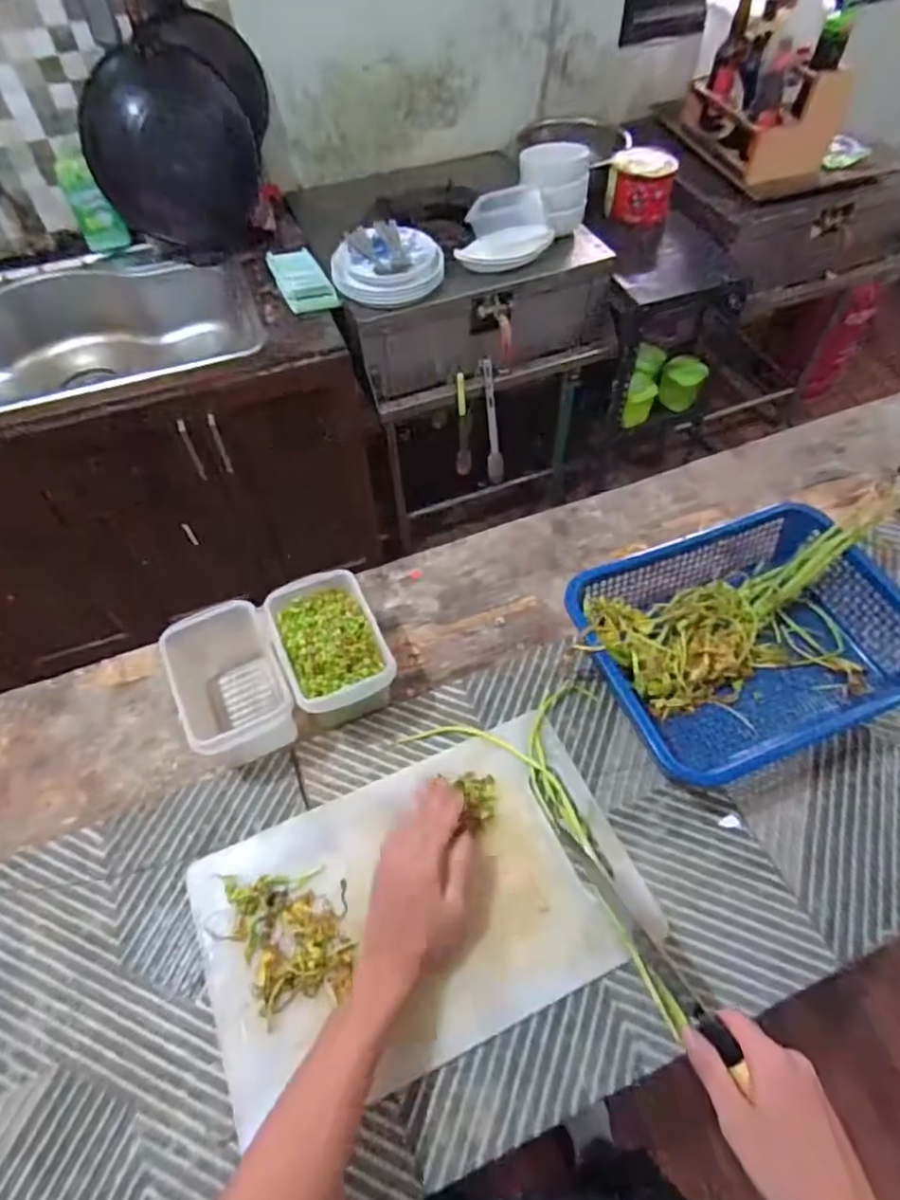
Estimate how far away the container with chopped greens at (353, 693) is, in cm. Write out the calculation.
Endpoints: (303, 577), (356, 719)
Real span ~ 16.9 cm
Span in pixels = sqrt((356 - 303)**2 + (719 - 577)**2) = 152 px
Focal length ~ 650 px
Distance from the camera = focal length * real span / span in pixels = 650 * 16.9 / 152 = 72.3 cm
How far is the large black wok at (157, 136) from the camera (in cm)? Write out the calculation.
Endpoints: (176, 45), (177, 253)
Real span ~ 44.4 cm
Span in pixels = sqrt((177 - 176)**2 + (253 - 45)**2) = 208 px
Distance from the camera = focal length * real span / span in pixels = 650 * 44.4 / 208 = 138.8 cm
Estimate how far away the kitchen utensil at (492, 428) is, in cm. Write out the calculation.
Endpoints: (488, 358), (497, 484)
Real span ~ 28.5 cm
Span in pixels = sqrt((497 - 488)**2 + (484 - 358)**2) = 126 px
Distance from the camera = focal length * real span / span in pixels = 650 * 28.5 / 126 = 147.0 cm
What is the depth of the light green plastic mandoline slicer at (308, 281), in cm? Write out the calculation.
Endpoints: (266, 254), (340, 305)
Real span ~ 19.6 cm
Span in pixels = sqrt((340 - 266)**2 + (305 - 254)**2) = 90 px
Distance from the camera = focal length * real span / span in pixels = 650 * 19.6 / 90 = 141.6 cm
